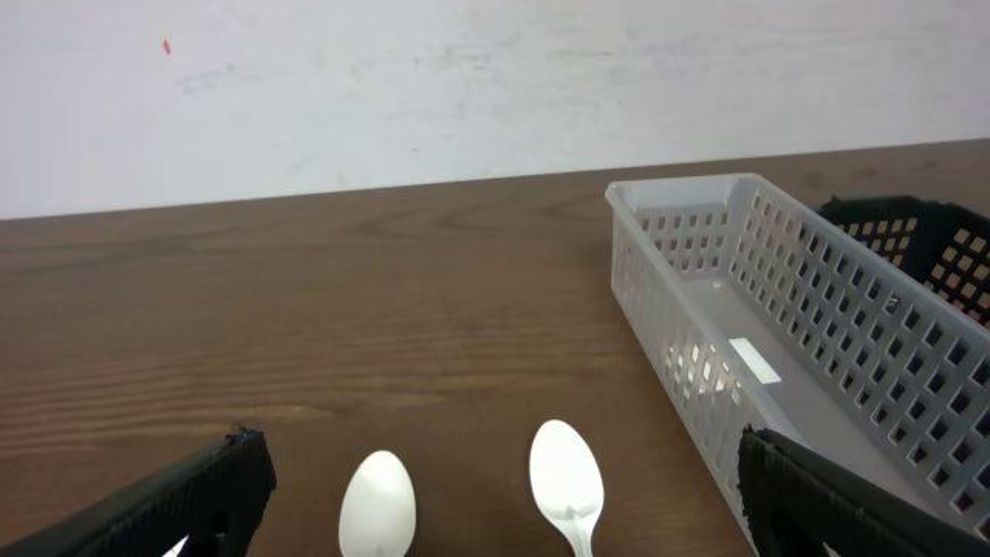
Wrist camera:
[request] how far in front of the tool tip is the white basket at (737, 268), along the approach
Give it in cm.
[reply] about 30.4 cm
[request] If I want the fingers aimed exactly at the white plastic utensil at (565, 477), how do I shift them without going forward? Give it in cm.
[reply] right 3.6 cm, then down 13.7 cm
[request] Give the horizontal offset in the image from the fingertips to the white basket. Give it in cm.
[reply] right 19.6 cm
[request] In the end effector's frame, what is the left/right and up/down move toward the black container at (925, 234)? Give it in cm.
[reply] right 31.4 cm, then down 5.9 cm
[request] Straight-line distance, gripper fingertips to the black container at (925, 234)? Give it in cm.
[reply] about 41.9 cm
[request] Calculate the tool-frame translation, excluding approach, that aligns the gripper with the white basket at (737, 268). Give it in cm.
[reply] right 19.6 cm, then down 10.1 cm
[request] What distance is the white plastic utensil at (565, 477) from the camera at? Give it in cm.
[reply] about 26.4 cm
